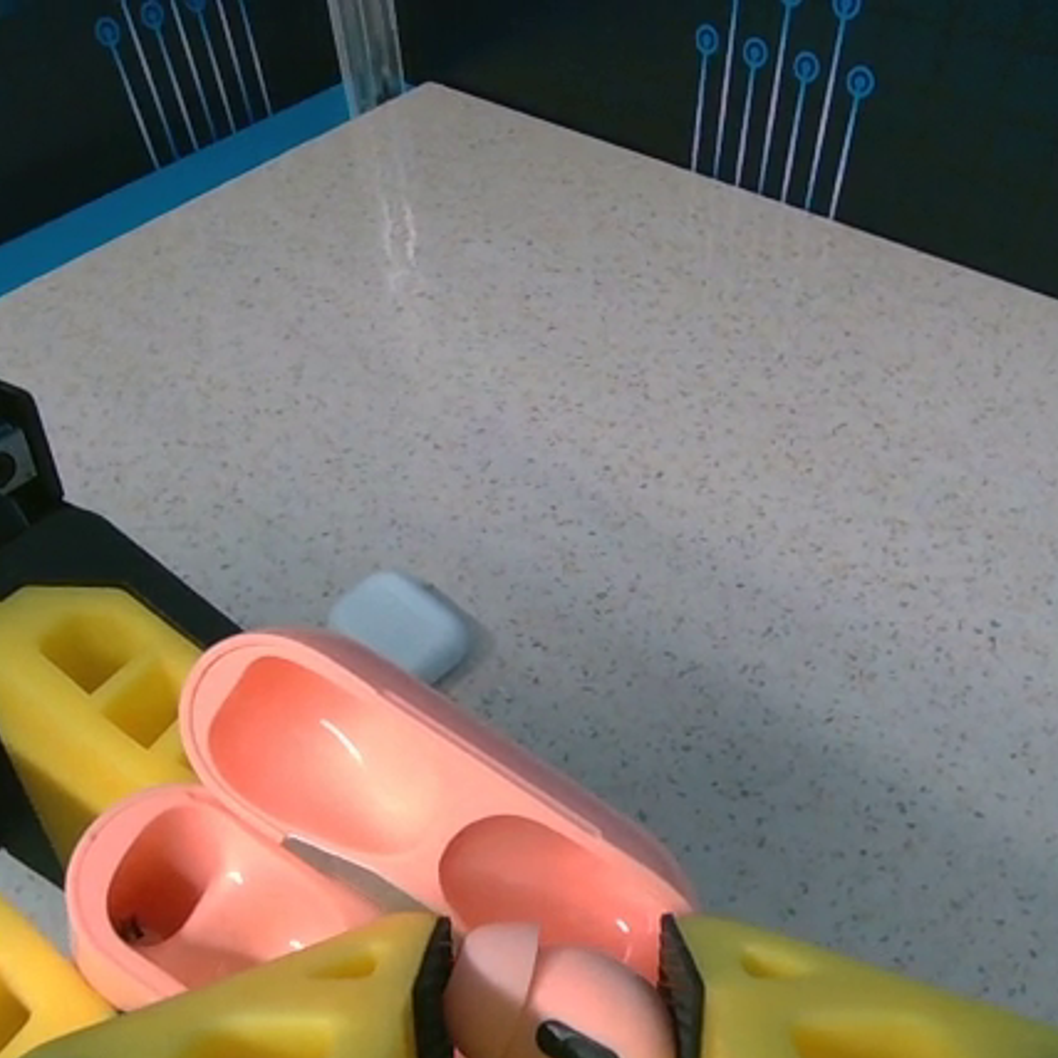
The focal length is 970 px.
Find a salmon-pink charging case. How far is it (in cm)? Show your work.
Pixel: (320, 744)
Endpoints: (93, 825), (596, 798)
Apparent span = sqrt((596 - 93)**2 + (825 - 798)**2) = 504 px
Physical span ~ 5.1 cm
Depth = focal length * physical span / apparent span = 970 * 5.1 / 504 = 9.8 cm
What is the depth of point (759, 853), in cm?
35.8
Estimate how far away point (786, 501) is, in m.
0.473
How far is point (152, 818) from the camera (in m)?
0.100
